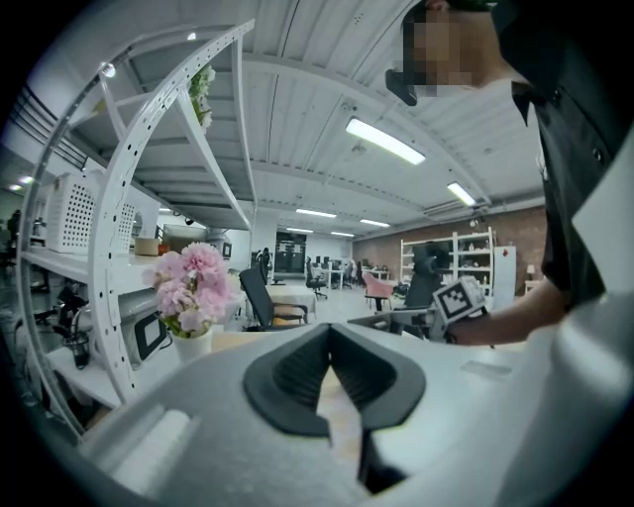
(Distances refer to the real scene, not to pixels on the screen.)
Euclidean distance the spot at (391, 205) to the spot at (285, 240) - 3357 millimetres
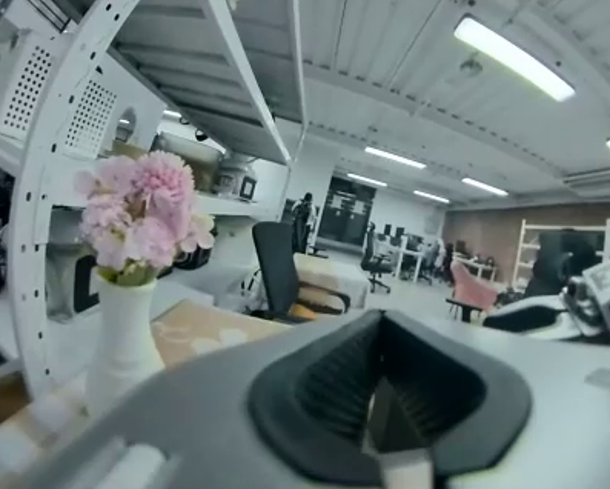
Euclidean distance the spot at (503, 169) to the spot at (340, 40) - 3941 millimetres
